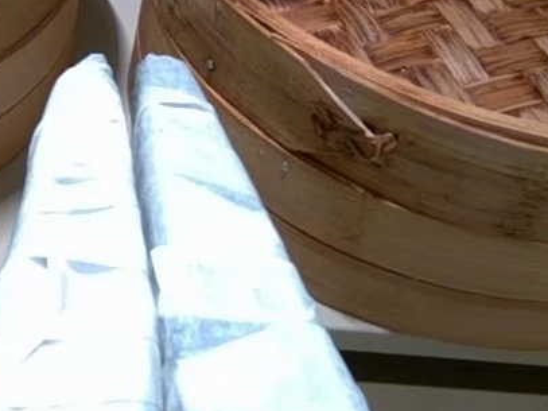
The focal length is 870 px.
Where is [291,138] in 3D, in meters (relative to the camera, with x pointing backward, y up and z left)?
(-0.310, 0.023, -0.005)

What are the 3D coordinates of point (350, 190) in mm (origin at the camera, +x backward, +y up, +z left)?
(-310, 5, -24)

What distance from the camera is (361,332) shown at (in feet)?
1.151

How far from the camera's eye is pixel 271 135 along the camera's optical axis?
31.6 cm

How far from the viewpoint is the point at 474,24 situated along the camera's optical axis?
34.4 centimetres

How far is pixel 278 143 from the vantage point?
0.316 metres

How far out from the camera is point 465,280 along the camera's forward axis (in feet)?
1.075

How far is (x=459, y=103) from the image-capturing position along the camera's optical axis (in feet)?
0.936

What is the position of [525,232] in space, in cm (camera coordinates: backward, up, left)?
(-30.8, -0.7, -7.6)

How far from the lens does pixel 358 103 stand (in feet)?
0.945

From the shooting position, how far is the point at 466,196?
0.981ft

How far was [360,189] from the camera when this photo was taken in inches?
12.13
